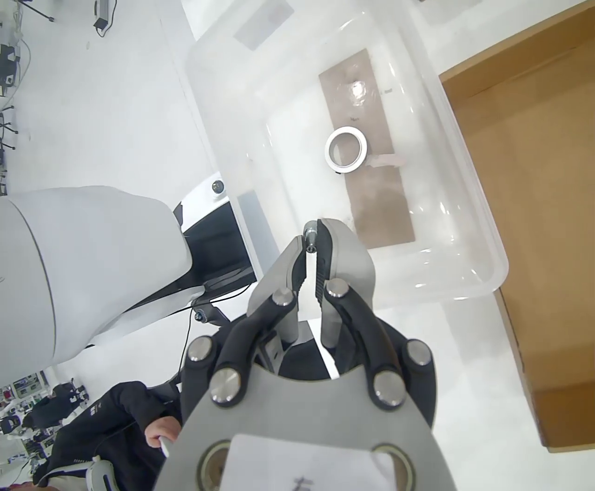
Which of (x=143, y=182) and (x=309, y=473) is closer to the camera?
(x=309, y=473)

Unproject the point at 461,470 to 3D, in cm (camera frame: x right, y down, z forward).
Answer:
(19.6, 30.4, 25.9)

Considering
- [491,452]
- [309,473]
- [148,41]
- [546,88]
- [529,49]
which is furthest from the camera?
[148,41]

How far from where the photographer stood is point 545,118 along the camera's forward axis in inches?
7.03

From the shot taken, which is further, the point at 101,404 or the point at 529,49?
the point at 101,404

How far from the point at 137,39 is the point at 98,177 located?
1.126 meters

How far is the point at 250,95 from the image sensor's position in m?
0.294

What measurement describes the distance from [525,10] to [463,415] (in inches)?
16.69

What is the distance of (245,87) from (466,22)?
0.252m

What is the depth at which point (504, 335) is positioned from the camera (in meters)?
0.223

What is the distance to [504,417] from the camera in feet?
0.760

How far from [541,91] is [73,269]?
1.634ft

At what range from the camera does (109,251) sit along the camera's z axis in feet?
0.865

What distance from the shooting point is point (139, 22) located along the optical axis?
4.449ft

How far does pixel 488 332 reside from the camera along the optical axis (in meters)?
0.228

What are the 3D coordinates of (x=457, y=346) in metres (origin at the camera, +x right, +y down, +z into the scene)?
(0.165, 0.123, 0.242)

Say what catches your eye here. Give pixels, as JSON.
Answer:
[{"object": "small metal stud", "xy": [309, 229]}]

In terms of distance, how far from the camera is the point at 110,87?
5.118 feet
